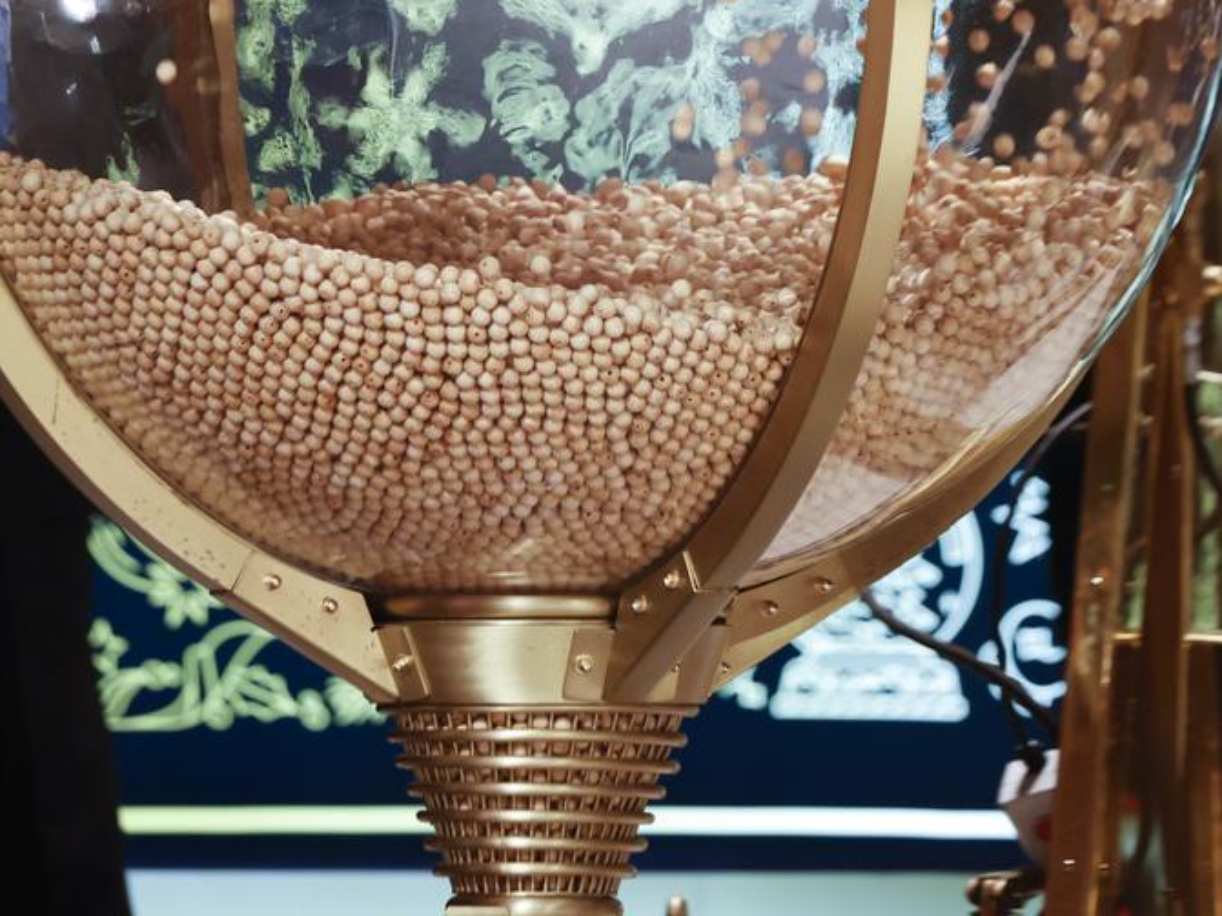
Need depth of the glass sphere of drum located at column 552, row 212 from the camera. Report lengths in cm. Close to 400.7 cm.
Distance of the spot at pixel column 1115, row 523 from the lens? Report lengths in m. 5.575 m, roughly.
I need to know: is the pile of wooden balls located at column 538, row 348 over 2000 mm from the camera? Yes.
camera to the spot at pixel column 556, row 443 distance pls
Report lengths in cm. 403.7 cm from the camera.
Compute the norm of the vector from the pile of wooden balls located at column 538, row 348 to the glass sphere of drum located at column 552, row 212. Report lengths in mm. The distance is about 116 mm.
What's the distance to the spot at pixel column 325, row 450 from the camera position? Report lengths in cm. The depth is 408.3 cm.
